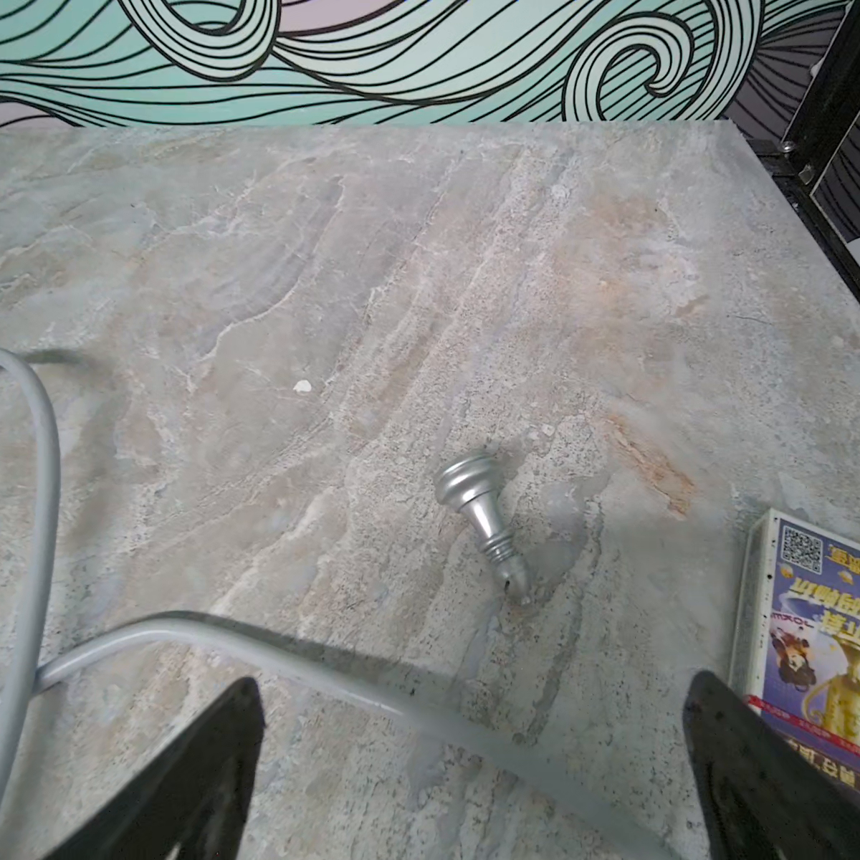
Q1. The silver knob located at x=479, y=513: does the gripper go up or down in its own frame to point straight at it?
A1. Down

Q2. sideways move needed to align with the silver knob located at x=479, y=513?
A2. Right: 6mm

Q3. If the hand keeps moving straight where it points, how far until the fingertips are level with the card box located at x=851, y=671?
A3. 49mm

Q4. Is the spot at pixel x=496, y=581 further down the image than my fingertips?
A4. No

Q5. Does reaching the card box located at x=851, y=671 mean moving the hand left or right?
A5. Right

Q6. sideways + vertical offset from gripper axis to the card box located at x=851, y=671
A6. Right: 130mm, then down: 54mm

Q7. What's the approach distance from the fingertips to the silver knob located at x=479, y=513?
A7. 96mm

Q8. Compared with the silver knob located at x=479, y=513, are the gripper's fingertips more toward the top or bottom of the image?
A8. Bottom

